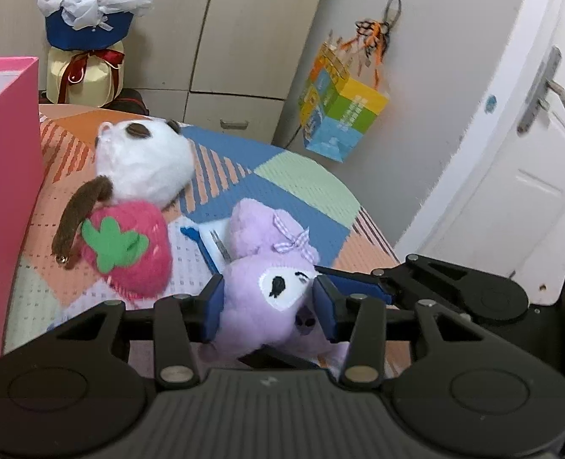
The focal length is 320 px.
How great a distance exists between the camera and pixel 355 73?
1.948 feet

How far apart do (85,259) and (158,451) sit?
16.9 cm

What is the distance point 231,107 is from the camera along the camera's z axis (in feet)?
3.15

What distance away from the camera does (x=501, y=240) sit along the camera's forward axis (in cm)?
84.0

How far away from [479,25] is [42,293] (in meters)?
0.71

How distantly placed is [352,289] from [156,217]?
0.13 metres

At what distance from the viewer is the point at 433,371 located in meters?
0.06

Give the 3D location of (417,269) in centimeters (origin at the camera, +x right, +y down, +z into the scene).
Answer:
(7.9, 2.4, 17.2)

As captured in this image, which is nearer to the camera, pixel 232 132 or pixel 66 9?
pixel 66 9

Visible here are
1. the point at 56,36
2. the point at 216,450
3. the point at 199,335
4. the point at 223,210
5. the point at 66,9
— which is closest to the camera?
the point at 216,450

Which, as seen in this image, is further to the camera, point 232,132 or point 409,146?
point 232,132

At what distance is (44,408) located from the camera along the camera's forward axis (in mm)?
41

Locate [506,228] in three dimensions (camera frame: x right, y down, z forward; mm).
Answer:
(693, 8, 792)

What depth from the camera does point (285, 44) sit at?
0.87m

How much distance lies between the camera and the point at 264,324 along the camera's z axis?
132mm

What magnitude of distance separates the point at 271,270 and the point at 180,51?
2.764 feet

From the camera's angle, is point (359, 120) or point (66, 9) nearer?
point (66, 9)

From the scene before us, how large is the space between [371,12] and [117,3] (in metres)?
0.61

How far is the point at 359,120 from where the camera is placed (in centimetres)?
63.1

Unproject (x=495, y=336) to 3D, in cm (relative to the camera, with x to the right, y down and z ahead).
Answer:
(5.8, 3.0, 6.7)

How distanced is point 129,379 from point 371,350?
0.181 feet

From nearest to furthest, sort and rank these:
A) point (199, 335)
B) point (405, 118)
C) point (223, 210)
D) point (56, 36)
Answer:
point (199, 335) < point (223, 210) < point (56, 36) < point (405, 118)

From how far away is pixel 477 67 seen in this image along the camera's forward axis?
432 millimetres
